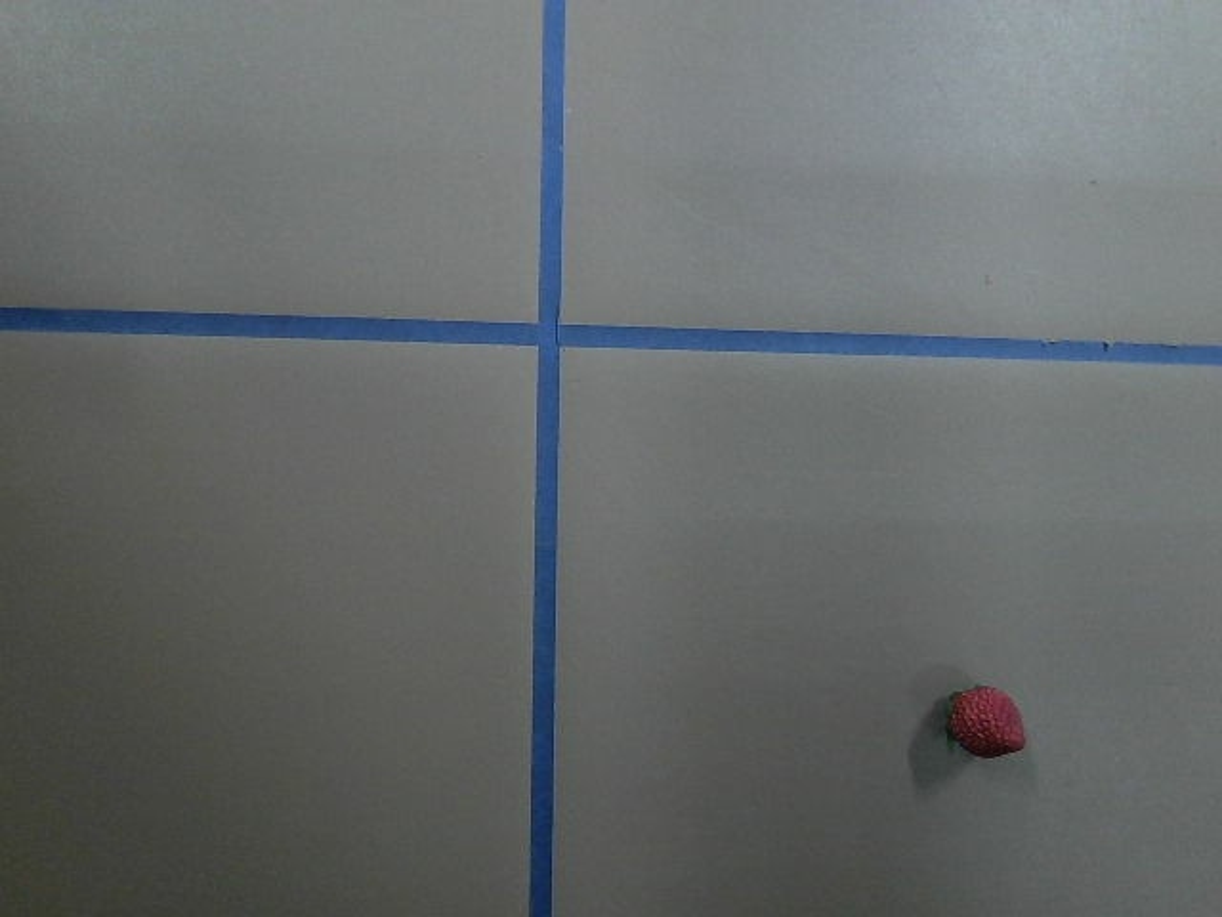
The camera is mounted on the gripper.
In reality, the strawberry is 0.03 metres wide.
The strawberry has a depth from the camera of 0.38 metres.
